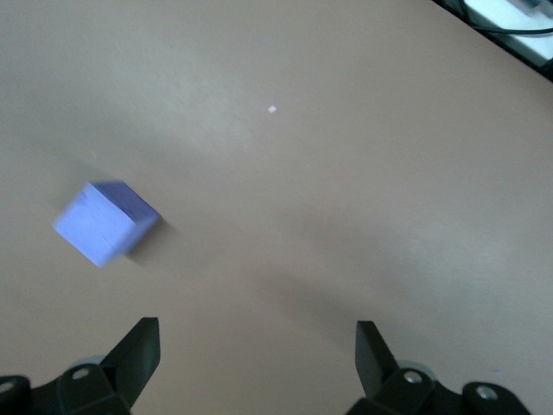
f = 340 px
Which one is more distant from the lens: the surface at (x=287, y=246) or the lone purple block @ (x=105, y=222)?

the surface at (x=287, y=246)

I'd like the distance from the camera to the surface at (x=515, y=16). In m, please.

0.349 metres

Does the surface at (x=173, y=156) fall at a range of less than 0.2 metres from the camera? (yes/no)

no

Give an estimate of the distance between the lone purple block @ (x=105, y=222) and the surface at (x=287, y=246). In m, please.

0.190 metres

How far is the surface at (x=376, y=213) from where the picture was taken (m)?

0.376 metres

What's the range from the camera to the surface at (x=423, y=143) (m)?

0.366 metres

what depth is the surface at (x=398, y=194) at
In m, please.

0.373 metres

Checking: how far is the surface at (x=515, y=16) from the surface at (x=423, y=143) (m)?

0.158 metres

